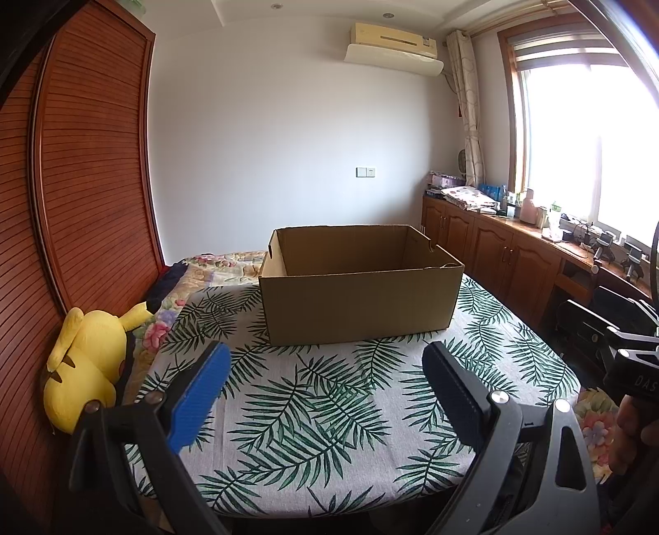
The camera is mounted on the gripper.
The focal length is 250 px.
Measure the palm-leaf cloth at <321, 412> to the open brown cardboard box at <359, 301>, straight line.
A) 258 mm
B) 156 mm

B

Find the depth of point <419, 205>.
A) 1030 mm
B) 1525 mm
C) 696 mm
D) 2258 mm

D

How far back from the lens is the palm-leaf cloth at <321, 412>?
A) 265 mm
B) 487 mm

A

Which is nearer to the camera, would you say: point <213, 462> or point <129, 382>?
A) point <213, 462>
B) point <129, 382>

A

Compute the depth of the open brown cardboard box at <359, 301> in camera coordinates.
A) 344 mm
B) 183 mm
C) 97 mm

A

How far is it from point <129, 382> over to point <213, 462>?
A) 503 mm
B) 808 mm
C) 1298 mm
D) 313 mm

A

